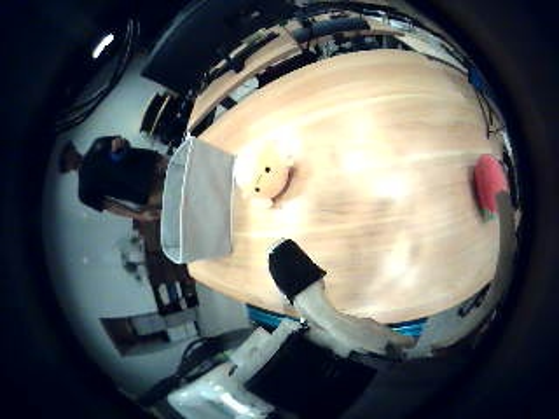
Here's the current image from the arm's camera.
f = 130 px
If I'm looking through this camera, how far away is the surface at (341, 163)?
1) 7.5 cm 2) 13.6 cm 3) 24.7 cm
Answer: 3
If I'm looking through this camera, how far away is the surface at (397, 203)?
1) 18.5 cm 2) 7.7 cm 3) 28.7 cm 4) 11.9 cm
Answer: 1
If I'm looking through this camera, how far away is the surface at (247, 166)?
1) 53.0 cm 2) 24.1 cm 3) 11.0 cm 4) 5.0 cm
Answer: 2
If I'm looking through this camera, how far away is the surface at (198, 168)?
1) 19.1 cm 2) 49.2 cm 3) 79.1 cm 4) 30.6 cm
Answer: 4
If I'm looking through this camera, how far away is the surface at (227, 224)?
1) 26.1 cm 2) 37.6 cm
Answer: 2
